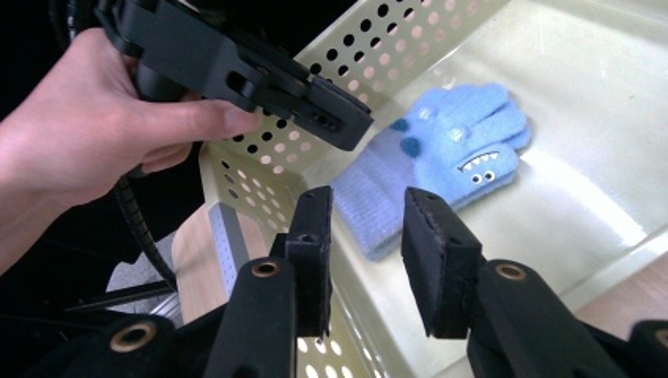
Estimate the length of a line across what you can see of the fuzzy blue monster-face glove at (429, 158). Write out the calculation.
Actual size ~ 12.9 cm
Opposite edges: (340, 212), (517, 107)
Size in the image = sqrt((517 - 340)**2 + (212 - 107)**2) = 206 px
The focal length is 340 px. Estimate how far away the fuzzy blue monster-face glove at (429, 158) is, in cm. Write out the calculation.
Depth = focal length * actual size / size in the image = 340 * 12.9 / 206 = 21.3 cm
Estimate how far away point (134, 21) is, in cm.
14.0
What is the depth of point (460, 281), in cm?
7.5
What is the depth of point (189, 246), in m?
0.344
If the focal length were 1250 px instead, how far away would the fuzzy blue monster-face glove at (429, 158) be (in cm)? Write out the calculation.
Depth = focal length * actual size / size in the image = 1250 * 12.9 / 206 = 78.3 cm
